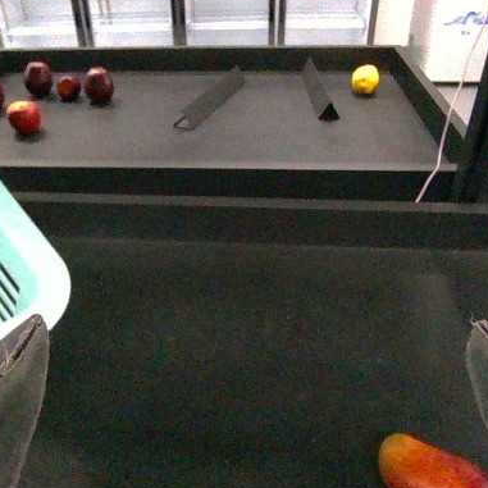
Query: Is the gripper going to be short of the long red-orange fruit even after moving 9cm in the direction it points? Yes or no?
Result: yes
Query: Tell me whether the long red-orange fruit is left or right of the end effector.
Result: right
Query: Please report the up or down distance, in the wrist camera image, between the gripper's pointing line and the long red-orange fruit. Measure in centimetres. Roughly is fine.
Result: down by 34cm
